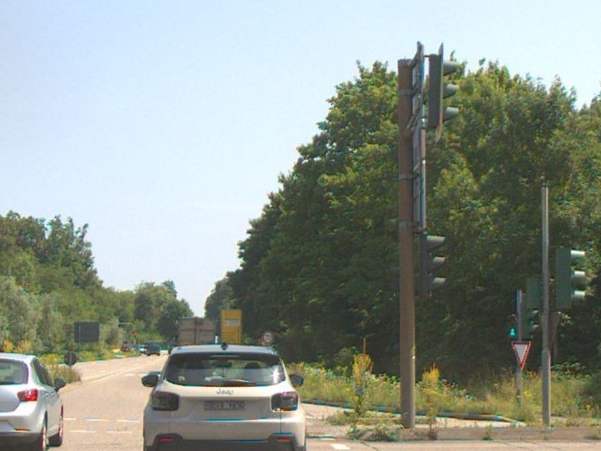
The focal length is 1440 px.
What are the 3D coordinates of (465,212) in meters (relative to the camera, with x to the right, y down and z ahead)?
(6.08, -0.45, 53.69)

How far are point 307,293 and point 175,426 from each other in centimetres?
4998

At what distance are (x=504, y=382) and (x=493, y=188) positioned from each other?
22.5 feet

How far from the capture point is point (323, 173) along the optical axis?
71245mm

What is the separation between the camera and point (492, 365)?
52.3 m

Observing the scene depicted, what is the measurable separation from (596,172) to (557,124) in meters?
2.13

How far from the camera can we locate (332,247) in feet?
223

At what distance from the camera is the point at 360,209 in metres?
64.4

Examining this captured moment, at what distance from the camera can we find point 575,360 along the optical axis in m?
50.8

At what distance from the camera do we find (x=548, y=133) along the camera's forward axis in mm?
50920

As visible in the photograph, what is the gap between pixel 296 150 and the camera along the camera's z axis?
7353 centimetres

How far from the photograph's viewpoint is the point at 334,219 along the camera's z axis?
70517 millimetres

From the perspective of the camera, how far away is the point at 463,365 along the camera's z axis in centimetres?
5287

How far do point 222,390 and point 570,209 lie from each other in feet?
118

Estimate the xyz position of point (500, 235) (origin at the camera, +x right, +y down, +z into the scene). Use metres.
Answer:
(6.79, 0.33, 49.51)

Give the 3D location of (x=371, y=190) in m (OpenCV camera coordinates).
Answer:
(2.90, -1.36, 59.72)
